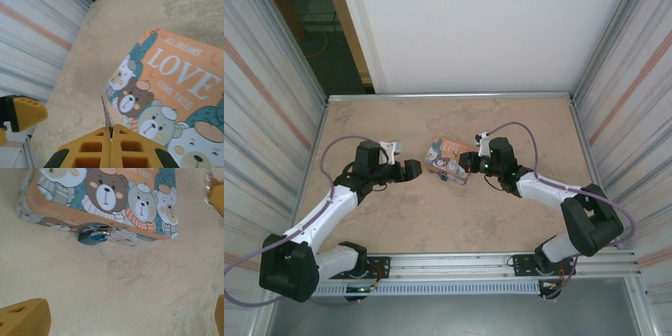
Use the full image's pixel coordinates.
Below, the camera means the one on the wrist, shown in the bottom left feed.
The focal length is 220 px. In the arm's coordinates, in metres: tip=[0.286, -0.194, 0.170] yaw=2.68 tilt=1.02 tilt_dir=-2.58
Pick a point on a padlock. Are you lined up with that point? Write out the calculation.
Padlock: at (92, 234)
Spot straight below the gripper: (24, 305)
Offset right in the picture: about 0.053 m
Offset up in the picture: about 0.075 m
Picture right, in the arm's axes = (cos(yaw), sin(yaw)) = (cos(2.68), sin(2.68)) = (-0.895, 0.445)
Picture up, in the arm's axes = (-sin(yaw), cos(yaw)) = (-0.445, -0.895)
Move = offset right * picture right + offset up * picture up = 0.053 * (-0.895, 0.445) + 0.075 * (-0.445, -0.895) = (-0.081, -0.044) m
Goal = tip + move = (0.286, -0.194) + (-0.081, -0.044) = (0.205, -0.238) m
Distance to move = sqrt((-0.081)^2 + (-0.044)^2) = 0.092 m
Lined up (within 0.02 m)? 0.092 >= 0.02, so no
